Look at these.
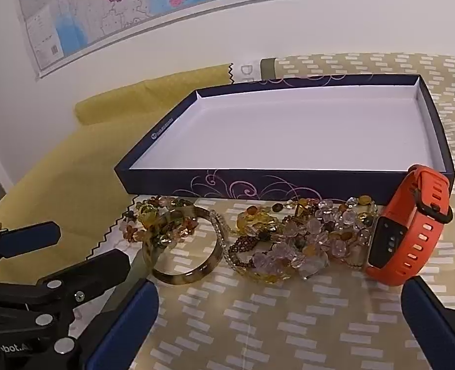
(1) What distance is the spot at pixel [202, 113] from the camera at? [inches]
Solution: about 16.4 inches
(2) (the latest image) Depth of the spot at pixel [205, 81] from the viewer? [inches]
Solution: about 18.8 inches
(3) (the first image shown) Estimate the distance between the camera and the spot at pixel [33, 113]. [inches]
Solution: about 31.6 inches
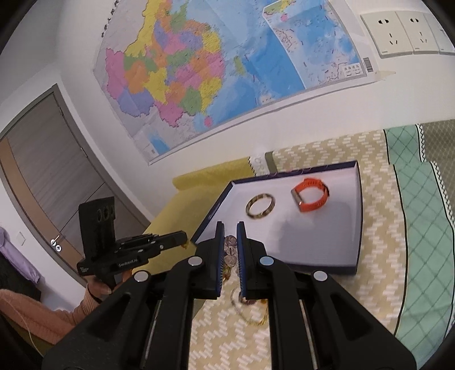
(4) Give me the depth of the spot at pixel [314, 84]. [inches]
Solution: about 10.7 inches
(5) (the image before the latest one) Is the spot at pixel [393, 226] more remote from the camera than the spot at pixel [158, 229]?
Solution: no
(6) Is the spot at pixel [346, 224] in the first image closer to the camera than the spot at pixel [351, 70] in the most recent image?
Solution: yes
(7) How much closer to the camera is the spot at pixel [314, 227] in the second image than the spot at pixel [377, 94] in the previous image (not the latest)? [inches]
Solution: 2.9 inches
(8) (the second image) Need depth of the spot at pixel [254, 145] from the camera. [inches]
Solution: about 17.8 inches
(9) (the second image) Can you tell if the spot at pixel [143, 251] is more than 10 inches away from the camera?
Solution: no
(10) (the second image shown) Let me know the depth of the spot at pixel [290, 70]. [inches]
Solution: about 10.9 inches
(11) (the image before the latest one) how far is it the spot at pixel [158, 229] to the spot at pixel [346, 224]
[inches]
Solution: about 5.8 inches
